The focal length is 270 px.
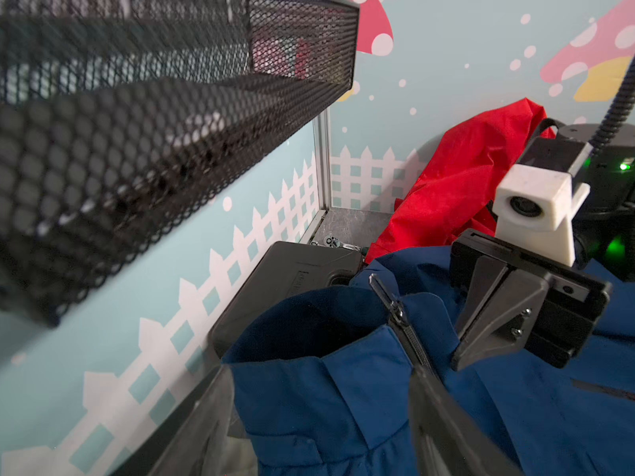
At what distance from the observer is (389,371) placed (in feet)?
0.615

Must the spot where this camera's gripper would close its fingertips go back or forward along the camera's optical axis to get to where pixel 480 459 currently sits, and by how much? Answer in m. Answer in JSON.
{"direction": "back", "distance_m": 0.037}

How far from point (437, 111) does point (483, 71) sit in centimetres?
10.7

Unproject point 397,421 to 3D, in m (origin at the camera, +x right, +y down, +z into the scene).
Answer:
(0.058, 0.123, 0.193)

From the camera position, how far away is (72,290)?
76 millimetres

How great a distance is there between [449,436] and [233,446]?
33.9 centimetres

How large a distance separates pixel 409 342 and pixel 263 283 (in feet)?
1.032

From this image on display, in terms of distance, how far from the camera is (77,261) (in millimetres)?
75

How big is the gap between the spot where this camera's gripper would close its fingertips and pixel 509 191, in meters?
0.154

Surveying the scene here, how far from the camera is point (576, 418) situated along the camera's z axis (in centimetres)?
31.0

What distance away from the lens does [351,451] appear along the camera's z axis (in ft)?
0.640

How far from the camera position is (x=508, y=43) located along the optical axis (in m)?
0.509

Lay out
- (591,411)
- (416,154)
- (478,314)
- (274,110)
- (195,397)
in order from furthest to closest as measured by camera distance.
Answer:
(416,154) > (591,411) > (478,314) > (274,110) > (195,397)

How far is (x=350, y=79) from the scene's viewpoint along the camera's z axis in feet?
1.122

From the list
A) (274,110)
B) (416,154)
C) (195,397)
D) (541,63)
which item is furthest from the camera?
(416,154)

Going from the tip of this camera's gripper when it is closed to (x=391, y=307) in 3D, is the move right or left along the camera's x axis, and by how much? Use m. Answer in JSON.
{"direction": "right", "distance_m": 0.052}

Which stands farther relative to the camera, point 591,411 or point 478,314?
point 591,411

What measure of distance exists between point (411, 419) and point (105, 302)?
290 millimetres

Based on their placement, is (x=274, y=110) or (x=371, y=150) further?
(x=371, y=150)

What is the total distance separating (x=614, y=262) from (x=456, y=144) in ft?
1.183

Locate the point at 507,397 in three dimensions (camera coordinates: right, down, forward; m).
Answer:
(0.227, 0.179, 0.321)

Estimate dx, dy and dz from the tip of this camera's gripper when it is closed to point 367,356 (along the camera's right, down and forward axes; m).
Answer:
(0.034, 0.028, 0.089)

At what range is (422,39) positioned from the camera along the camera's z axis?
21.62 inches

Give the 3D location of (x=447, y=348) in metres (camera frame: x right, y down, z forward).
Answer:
(0.090, 0.071, 0.184)

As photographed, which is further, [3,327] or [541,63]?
[541,63]

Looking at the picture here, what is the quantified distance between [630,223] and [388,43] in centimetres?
53.9

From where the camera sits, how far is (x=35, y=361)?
212 millimetres
